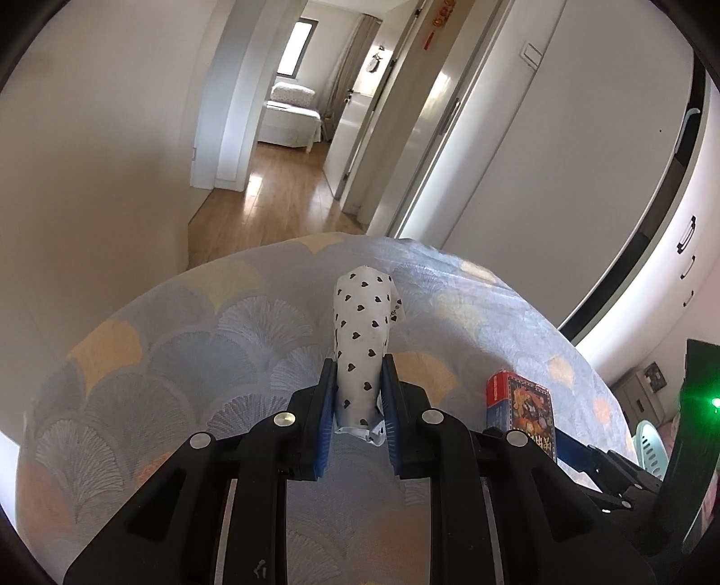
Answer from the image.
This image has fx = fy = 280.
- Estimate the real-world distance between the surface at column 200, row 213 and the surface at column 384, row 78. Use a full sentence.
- The Euclidean distance from the surface at column 200, row 213 to the surface at column 384, row 78 measures 65.4 inches.
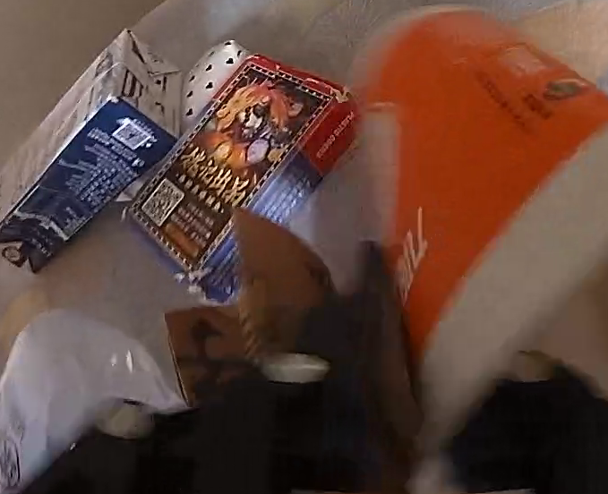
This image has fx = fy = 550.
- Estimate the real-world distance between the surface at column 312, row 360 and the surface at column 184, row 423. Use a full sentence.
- The Euclidean distance from the surface at column 312, row 360 to the surface at column 184, row 423 measures 0.9 inches.
